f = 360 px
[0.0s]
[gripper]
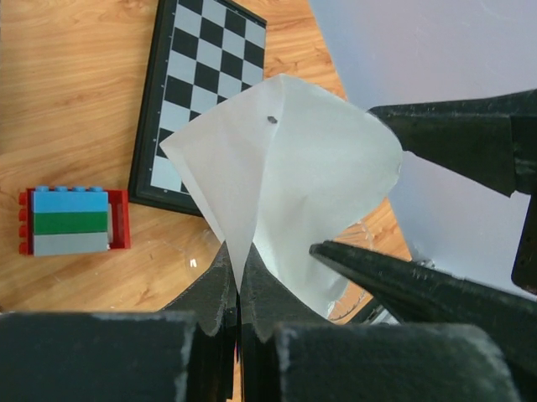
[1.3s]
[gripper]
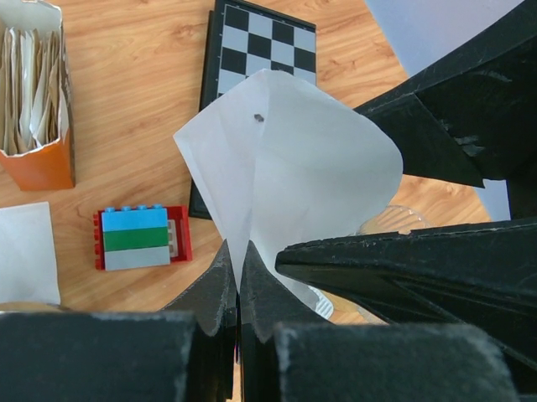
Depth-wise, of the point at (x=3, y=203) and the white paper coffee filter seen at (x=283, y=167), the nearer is the white paper coffee filter seen at (x=283, y=167).
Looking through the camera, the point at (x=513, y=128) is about 11.9 centimetres away.
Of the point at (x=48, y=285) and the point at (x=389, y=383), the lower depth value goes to the point at (x=389, y=383).
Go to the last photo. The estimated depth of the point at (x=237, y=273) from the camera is 10.6 centimetres.
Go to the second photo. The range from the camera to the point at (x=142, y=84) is 46.2 centimetres.
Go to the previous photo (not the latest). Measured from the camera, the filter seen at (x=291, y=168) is 12.6 centimetres away.
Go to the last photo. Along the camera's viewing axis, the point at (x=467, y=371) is 3.3 centimetres out.
